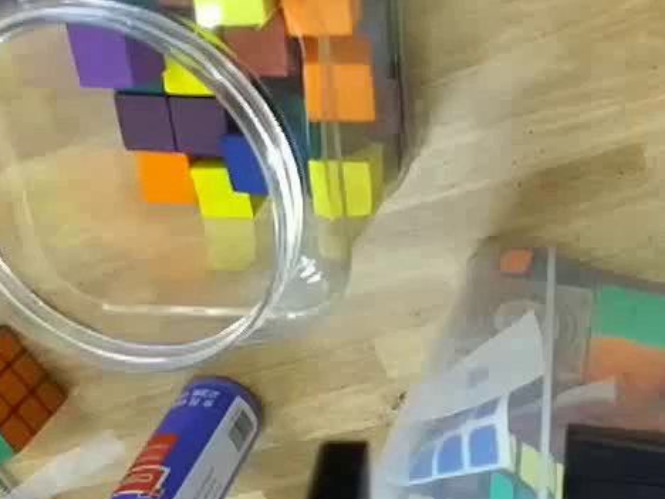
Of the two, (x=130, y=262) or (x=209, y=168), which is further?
(x=130, y=262)

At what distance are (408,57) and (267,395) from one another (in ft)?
0.681

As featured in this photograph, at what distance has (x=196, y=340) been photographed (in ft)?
1.228

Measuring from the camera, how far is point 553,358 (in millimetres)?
421

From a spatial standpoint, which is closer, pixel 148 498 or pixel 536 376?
pixel 536 376

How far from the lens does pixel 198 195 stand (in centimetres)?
49.3

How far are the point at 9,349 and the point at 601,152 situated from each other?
1.117 ft

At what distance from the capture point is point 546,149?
1.613 ft

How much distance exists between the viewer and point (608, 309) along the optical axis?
473mm

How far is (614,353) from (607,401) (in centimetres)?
4.9

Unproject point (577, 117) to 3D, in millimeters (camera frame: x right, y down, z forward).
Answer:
(114, -61, 482)

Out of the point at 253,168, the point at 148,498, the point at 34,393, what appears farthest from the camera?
the point at 34,393

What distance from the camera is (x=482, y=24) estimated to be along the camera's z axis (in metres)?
0.477

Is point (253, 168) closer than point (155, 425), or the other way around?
point (253, 168)

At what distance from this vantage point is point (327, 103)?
40.5 cm

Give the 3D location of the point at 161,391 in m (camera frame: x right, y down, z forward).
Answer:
(-0.096, 0.081, 0.601)

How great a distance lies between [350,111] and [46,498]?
0.360m

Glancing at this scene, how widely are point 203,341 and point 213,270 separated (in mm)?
187

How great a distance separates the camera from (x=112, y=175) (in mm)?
552

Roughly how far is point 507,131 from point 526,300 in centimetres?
8.6

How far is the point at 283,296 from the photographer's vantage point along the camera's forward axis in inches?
14.77

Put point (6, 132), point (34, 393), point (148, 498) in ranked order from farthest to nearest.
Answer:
point (34, 393), point (6, 132), point (148, 498)

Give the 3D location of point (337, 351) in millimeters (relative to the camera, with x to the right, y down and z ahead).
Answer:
(3, 55, 564)
